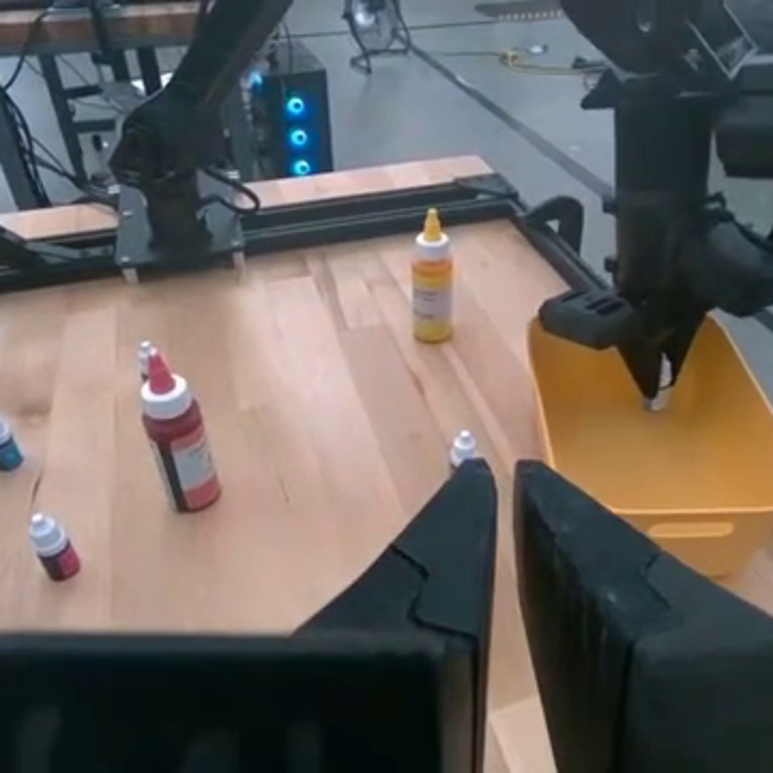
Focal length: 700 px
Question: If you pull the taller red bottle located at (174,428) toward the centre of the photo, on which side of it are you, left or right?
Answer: Right

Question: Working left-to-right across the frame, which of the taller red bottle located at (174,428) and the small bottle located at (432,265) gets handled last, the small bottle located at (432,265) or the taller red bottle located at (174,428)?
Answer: The small bottle

